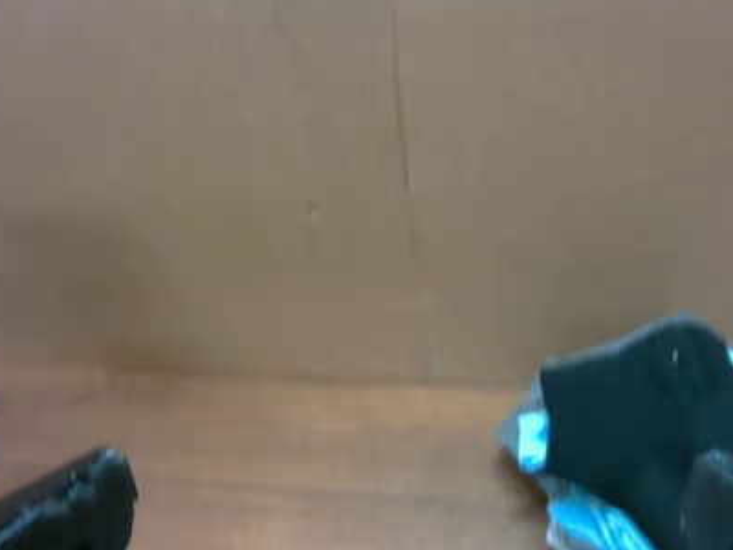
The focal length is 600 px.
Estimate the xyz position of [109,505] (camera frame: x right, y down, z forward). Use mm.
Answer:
(-38, 34, 92)

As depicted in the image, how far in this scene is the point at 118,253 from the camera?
699 millimetres

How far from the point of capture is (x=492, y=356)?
66.4 centimetres

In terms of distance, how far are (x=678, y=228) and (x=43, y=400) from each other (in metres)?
0.771

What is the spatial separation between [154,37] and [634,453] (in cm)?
52.6

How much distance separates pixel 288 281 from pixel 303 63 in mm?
244

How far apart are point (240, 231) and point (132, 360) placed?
0.287m

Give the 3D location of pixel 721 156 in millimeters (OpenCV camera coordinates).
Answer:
(300, -100, 479)

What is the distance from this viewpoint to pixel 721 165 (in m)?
0.484

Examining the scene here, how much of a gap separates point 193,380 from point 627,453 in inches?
21.39

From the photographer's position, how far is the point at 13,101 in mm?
610

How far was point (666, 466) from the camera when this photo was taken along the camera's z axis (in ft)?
1.345

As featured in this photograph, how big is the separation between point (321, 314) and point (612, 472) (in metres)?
0.361

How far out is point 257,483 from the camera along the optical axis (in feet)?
2.052

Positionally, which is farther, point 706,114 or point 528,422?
point 528,422

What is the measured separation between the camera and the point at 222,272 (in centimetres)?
68.0

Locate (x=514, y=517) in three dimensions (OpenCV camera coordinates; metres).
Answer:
(0.137, 0.224, 0.544)

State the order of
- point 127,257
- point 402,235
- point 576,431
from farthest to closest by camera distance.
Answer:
point 127,257 > point 402,235 > point 576,431

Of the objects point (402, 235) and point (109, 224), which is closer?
point (402, 235)

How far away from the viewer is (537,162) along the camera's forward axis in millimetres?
520

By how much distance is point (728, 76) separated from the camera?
1.449 feet

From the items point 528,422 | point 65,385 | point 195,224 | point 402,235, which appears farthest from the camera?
point 65,385

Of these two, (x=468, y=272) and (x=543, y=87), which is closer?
(x=543, y=87)
